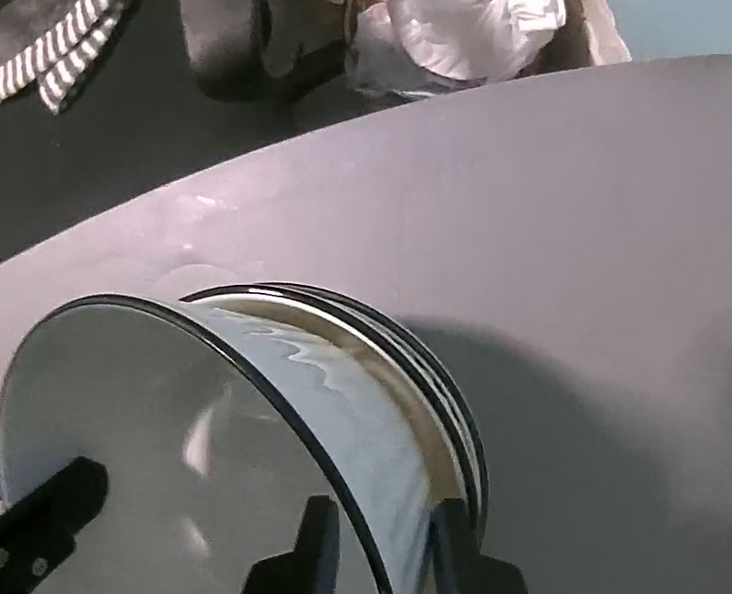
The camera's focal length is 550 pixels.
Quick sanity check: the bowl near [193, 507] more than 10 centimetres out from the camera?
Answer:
Yep
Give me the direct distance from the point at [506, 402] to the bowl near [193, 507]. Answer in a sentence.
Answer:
As the crow flies, the point at [506, 402] to the bowl near [193, 507] is 10.5 centimetres.
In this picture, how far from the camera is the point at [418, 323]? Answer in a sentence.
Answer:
The point at [418, 323] is at a depth of 18.6 centimetres.
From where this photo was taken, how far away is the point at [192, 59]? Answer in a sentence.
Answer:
The point at [192, 59] appears at a camera distance of 27.3 centimetres.
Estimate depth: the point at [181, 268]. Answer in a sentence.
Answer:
The distance from the camera to the point at [181, 268] comes out to 20.8 centimetres.
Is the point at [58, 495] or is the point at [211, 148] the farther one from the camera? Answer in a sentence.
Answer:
Checking the point at [58, 495] against the point at [211, 148], the farther from the camera turns out to be the point at [211, 148].
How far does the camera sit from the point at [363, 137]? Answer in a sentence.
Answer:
The camera is separated from the point at [363, 137] by 18.9 centimetres.
